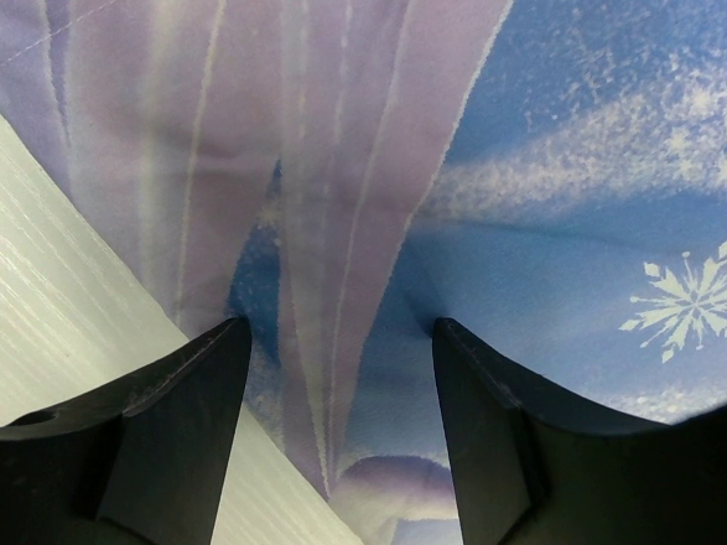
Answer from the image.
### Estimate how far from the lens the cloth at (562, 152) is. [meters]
0.130 meters

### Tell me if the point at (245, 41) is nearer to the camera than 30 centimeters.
yes

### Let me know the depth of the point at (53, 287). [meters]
0.136 meters

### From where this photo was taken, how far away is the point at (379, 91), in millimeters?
120 millimeters

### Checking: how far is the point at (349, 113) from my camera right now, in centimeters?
12.1 centimeters

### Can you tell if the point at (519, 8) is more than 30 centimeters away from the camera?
no

